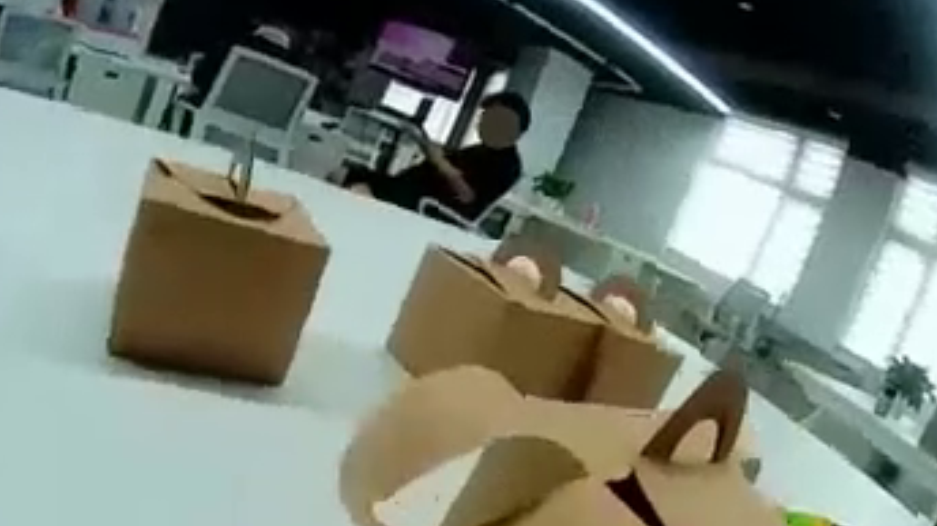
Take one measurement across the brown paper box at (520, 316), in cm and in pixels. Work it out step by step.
Actual span ≈ 13.2 cm
Edges: (406, 297), (597, 330)
Span in the image = √((597 - 406)² + (330 - 297)²) = 194 px
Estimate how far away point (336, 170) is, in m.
3.073
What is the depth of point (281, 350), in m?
0.293
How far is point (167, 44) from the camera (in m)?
4.330
